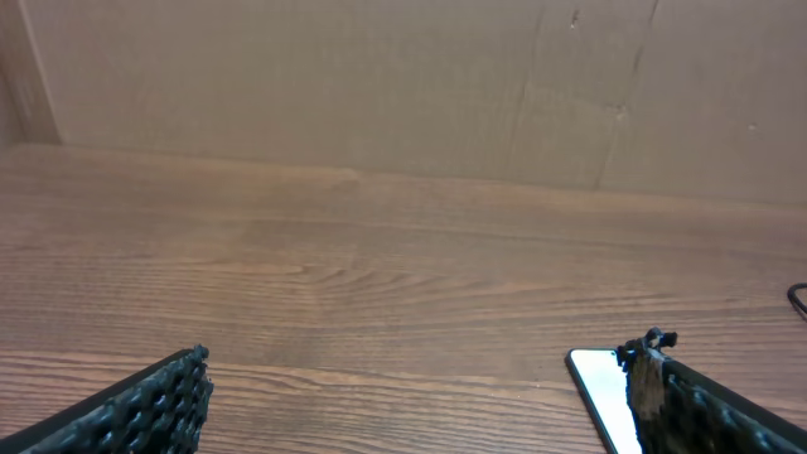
Depth aside, aligning with the phone needs a move of 146 millimeters right and 161 millimeters down.
The photo places the phone at a depth of 305 millimeters.
